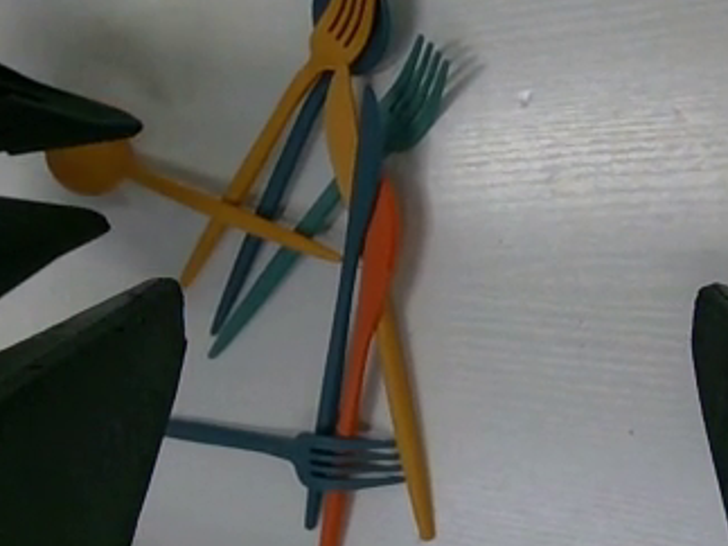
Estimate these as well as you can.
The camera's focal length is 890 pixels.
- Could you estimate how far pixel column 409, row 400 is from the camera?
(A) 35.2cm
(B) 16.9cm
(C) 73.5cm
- A
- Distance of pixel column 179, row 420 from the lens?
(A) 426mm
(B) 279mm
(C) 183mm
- A
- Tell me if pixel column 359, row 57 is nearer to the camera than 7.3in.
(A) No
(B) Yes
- A
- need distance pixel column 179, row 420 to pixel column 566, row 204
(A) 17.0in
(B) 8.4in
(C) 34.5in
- B
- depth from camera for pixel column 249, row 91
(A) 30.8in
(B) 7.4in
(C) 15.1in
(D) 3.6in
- C
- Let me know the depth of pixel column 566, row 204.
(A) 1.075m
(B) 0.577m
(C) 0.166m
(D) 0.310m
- D
